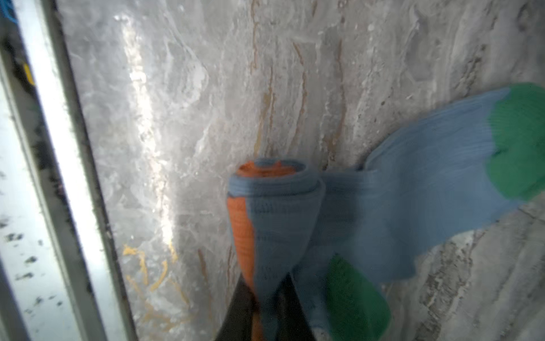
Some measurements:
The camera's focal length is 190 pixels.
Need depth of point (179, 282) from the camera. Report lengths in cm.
Roughly 9.9cm
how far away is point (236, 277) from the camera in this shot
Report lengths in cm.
Roughly 10.7cm
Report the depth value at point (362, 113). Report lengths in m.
Roughly 0.108m
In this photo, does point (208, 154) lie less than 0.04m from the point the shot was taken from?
Nope
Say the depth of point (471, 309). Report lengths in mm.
Roughly 165mm
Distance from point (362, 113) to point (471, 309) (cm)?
Roughly 18.2cm
